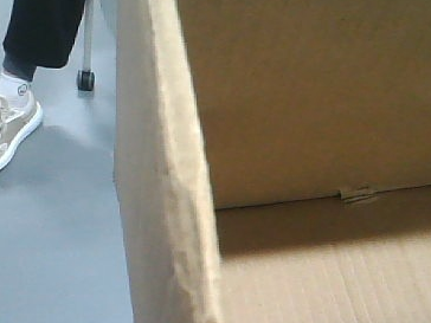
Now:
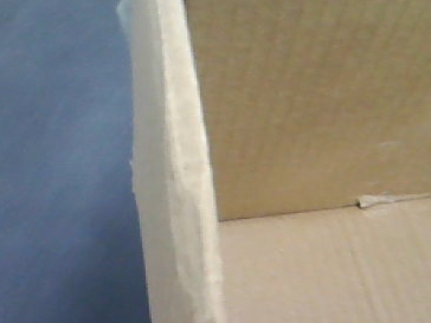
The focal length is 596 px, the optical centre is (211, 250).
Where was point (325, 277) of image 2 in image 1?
[306, 268]
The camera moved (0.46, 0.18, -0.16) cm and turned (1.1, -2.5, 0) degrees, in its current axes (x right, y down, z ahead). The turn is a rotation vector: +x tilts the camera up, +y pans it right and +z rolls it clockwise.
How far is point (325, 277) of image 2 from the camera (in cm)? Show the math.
In image 1: (306, 268)
Lens distortion: small
With the camera's turn undone = (306, 268) rotated by (-1.1, 2.5, 0) degrees = (333, 280)
Parallax in x = 333 - 325 = 8 px, too small to triangulate
Depth by eye ~ 33.9 cm
